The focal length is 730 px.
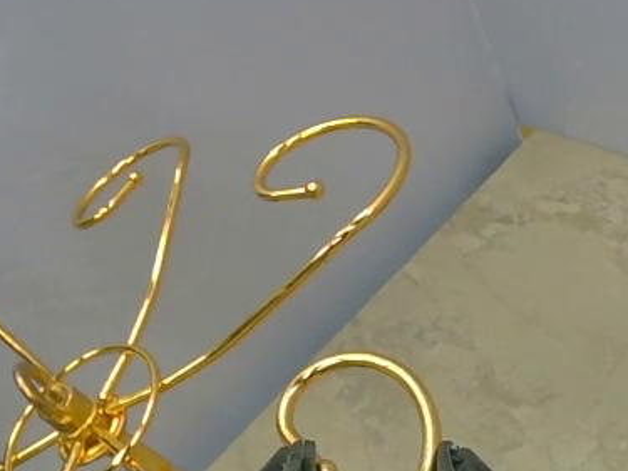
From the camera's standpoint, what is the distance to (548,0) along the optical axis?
577 mm

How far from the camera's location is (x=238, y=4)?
21.39 inches

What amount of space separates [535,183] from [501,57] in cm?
12.1

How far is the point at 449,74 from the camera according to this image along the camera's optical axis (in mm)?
665

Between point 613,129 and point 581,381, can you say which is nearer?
point 581,381

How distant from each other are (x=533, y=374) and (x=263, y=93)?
296 millimetres

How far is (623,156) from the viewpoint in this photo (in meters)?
0.626

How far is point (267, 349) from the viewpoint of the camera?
0.643 meters

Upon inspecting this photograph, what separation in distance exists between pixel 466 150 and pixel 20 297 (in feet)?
1.356

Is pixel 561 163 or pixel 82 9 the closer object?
pixel 82 9

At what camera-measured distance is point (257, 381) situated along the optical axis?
0.646 m

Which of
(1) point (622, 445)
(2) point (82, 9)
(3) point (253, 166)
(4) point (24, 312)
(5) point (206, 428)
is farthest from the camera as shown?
(5) point (206, 428)

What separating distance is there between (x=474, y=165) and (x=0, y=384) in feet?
1.497

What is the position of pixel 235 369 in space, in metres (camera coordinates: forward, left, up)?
(0.634, 0.067, -0.117)

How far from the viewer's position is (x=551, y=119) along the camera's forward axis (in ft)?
2.236

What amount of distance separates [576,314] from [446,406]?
4.86 inches

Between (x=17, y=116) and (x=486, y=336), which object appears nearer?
(x=17, y=116)

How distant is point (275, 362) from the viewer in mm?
650

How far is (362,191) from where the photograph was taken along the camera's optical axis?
653mm

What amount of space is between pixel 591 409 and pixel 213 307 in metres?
0.309

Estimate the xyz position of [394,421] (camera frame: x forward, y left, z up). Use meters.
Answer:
(0.557, -0.063, -0.146)

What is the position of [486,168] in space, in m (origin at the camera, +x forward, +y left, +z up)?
(0.729, -0.174, 0.067)

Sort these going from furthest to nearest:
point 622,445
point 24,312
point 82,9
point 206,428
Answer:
point 206,428
point 24,312
point 82,9
point 622,445
